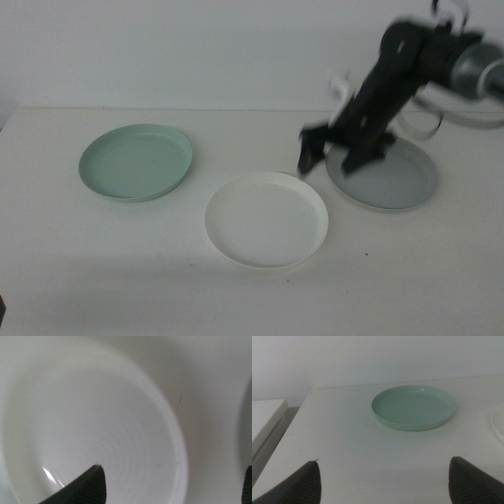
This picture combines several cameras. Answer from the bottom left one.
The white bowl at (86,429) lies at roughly 19.7 centimetres from the camera.
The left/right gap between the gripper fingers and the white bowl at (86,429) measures 7.1 centimetres to the left.
